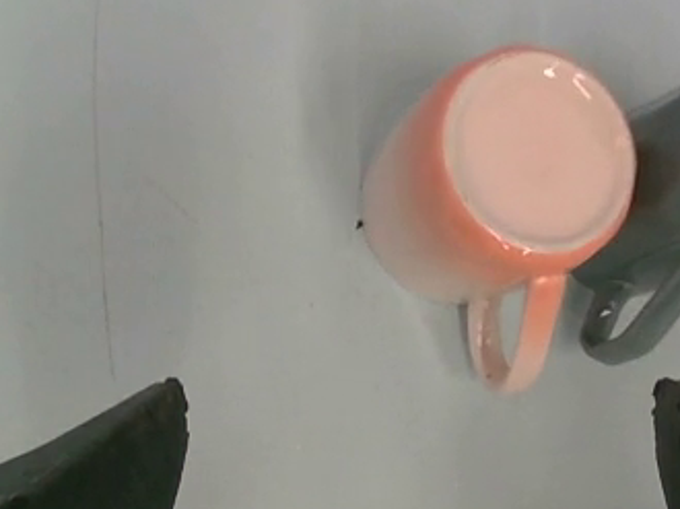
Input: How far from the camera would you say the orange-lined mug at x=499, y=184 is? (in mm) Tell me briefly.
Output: The estimated depth of the orange-lined mug at x=499, y=184 from the camera is 271 millimeters.
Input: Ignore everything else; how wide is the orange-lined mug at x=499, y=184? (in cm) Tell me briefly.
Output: Width-wise, the orange-lined mug at x=499, y=184 comes in at 8.8 centimeters.
